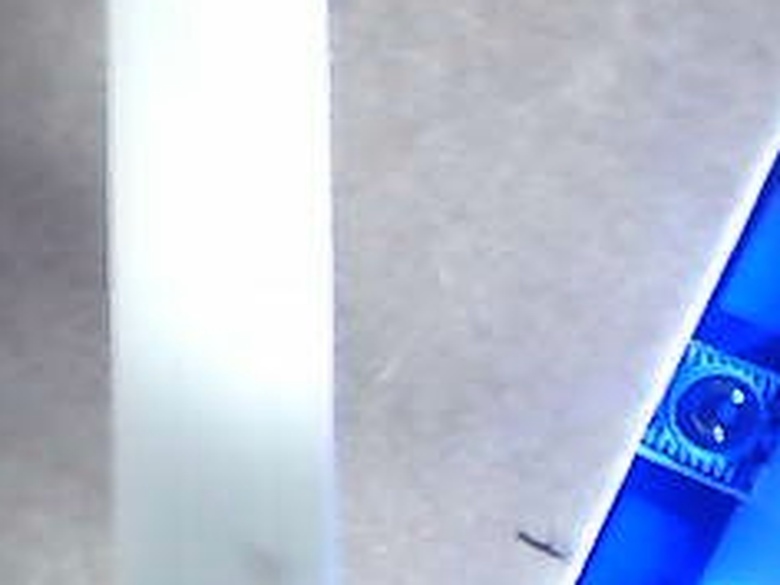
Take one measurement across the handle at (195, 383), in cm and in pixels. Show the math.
Real span ~ 1.7 cm
Edges: (112, 384), (330, 382)
Span in the image = sqrt((330 - 112)**2 + (384 - 382)**2) = 218 px
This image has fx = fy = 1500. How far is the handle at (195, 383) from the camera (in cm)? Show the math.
Depth = focal length * real span / span in the image = 1500 * 1.7 / 218 = 11.7 cm
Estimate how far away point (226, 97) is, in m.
0.117
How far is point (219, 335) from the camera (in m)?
0.116
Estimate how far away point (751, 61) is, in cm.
25.2
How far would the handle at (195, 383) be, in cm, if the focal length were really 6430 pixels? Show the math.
Depth = focal length * real span / span in the image = 6430 * 1.7 / 218 = 50.1 cm
